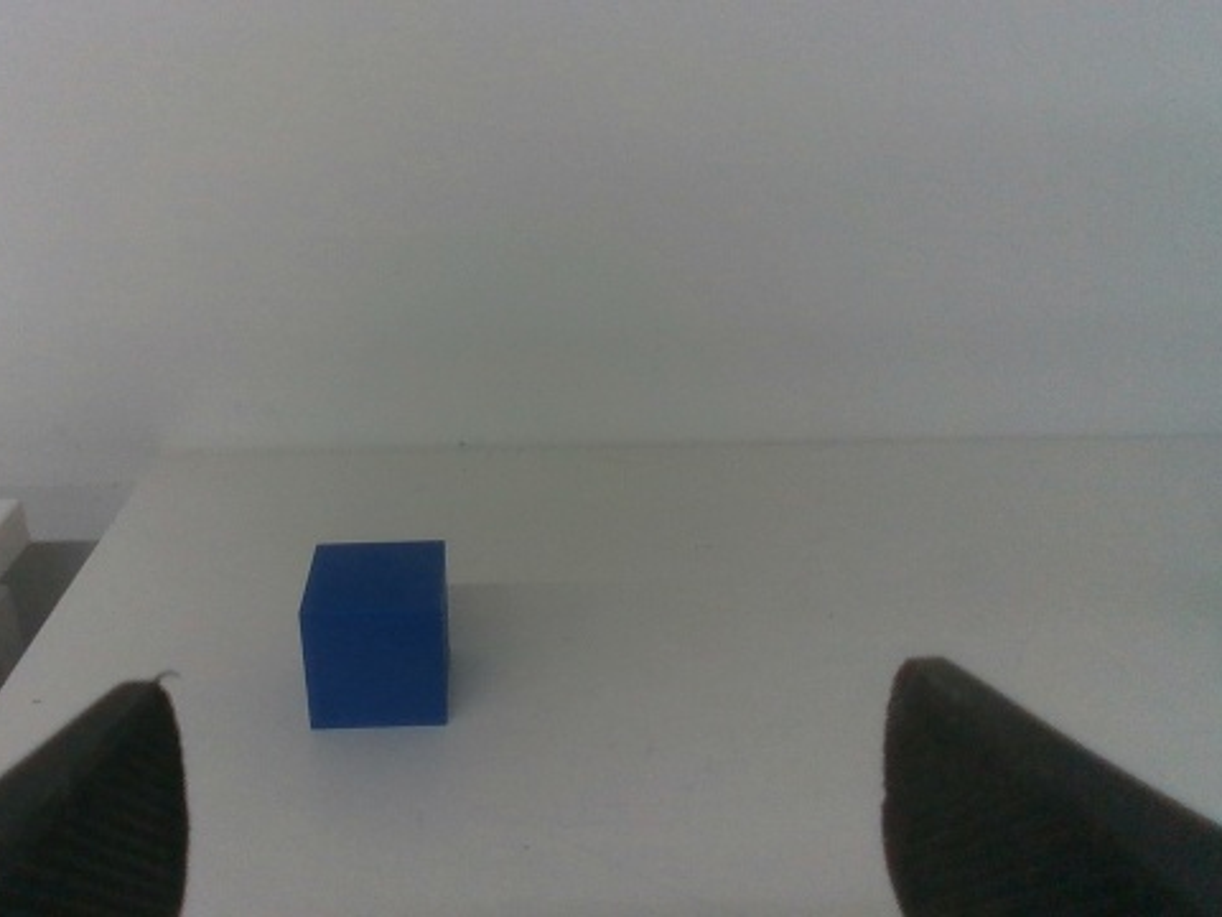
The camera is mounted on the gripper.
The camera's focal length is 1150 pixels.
Is the blue cube small enough across to fit a 10 centimeters opening? (yes/no)
=> yes
From where this photo was taken, how far away is the blue cube (centimetres)? Tell me briefly.
=> In this image, the depth of the blue cube is roughly 40.6 centimeters.
